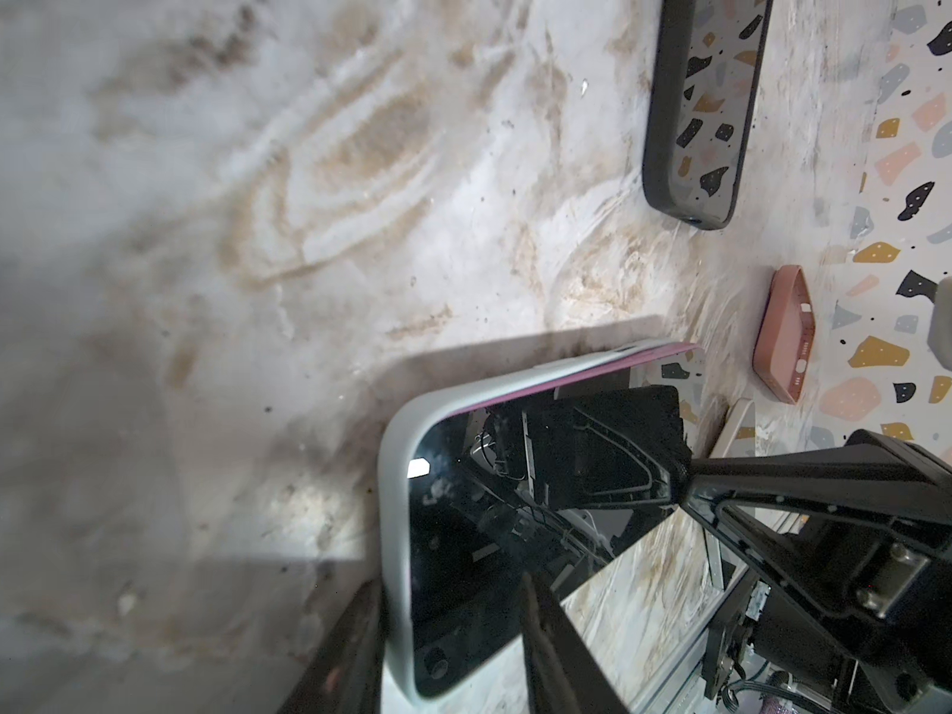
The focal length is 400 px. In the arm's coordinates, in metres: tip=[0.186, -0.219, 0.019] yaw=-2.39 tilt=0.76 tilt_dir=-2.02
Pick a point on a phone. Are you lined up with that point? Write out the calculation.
Phone: at (712, 33)
Where the gripper would land, going straight down: (441, 601)
Error right in the image: about 0.124 m
Error up in the image: about 0.151 m
Image right, in the arm's axes = (cos(yaw), sin(yaw)) = (cos(-2.39), sin(-2.39)) = (-0.731, -0.683)
Image up, in the arm's axes = (-sin(yaw), cos(yaw)) = (0.683, -0.731)
Move = error right * image right + error up * image up = 0.124 * (-0.731, -0.683) + 0.151 * (0.683, -0.731) = (0.012, -0.195) m
Goal = tip + move = (0.186, -0.219) + (0.012, -0.195) = (0.198, -0.414) m
Distance to move = sqrt(0.012^2 + (-0.195)^2) = 0.195 m
Lined up (within 0.02 m)? 0.195 >= 0.02, so no
